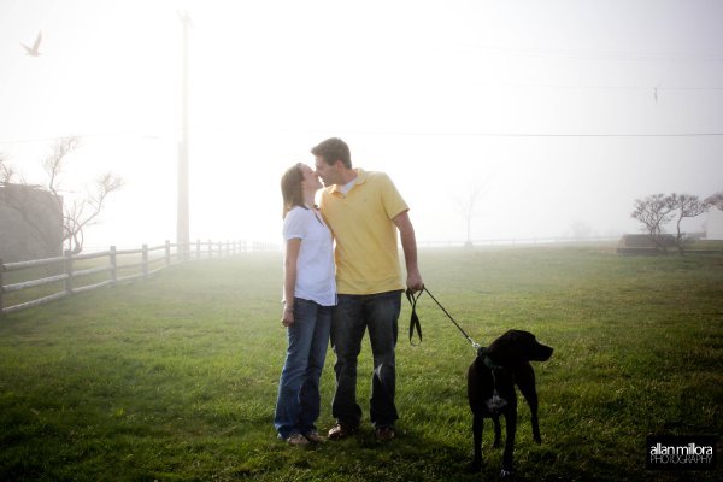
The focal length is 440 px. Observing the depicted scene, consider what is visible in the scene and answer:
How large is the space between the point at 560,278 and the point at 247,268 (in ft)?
45.8

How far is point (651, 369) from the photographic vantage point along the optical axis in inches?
216

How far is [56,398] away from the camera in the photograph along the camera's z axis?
4.69 metres

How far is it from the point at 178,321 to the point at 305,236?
690 centimetres

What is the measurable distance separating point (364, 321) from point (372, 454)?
1.07 metres

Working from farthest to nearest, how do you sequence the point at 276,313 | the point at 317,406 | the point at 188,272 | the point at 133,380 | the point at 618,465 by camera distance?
the point at 188,272, the point at 276,313, the point at 133,380, the point at 317,406, the point at 618,465

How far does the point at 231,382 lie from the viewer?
539 cm

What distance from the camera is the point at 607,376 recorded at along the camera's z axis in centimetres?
532

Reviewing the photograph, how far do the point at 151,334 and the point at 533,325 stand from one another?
724 centimetres

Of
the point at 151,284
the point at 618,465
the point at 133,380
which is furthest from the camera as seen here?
the point at 151,284

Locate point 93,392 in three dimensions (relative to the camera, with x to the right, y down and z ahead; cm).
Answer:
(-304, 172, 498)

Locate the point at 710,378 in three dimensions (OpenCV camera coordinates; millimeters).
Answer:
(4006, 1585, 5039)

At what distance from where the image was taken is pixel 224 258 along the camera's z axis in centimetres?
2742

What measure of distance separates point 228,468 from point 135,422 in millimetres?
1444

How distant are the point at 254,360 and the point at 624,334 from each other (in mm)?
6211

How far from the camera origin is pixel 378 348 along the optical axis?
383cm

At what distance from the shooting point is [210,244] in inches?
1033

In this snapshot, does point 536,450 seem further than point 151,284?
No

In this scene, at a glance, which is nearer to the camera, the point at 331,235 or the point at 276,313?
the point at 331,235

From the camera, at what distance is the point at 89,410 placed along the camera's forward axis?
444 cm

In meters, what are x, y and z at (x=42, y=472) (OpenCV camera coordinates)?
(-2.35, 1.71, 3.23)

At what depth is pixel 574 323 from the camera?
342 inches

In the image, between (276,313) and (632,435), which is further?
(276,313)
